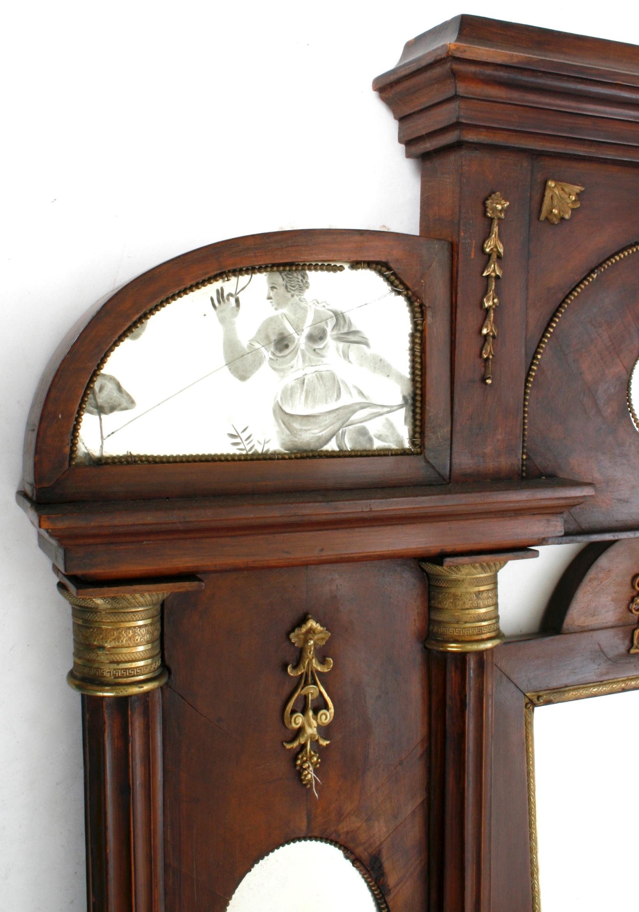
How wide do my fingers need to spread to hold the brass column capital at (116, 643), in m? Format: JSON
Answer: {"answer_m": 0.077}
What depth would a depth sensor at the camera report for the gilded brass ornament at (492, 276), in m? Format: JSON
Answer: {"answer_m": 1.139}
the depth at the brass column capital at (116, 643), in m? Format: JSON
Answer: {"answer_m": 1.023}
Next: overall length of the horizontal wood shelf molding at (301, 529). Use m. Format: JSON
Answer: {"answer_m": 0.434}
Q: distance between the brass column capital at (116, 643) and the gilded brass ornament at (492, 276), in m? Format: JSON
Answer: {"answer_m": 0.440}
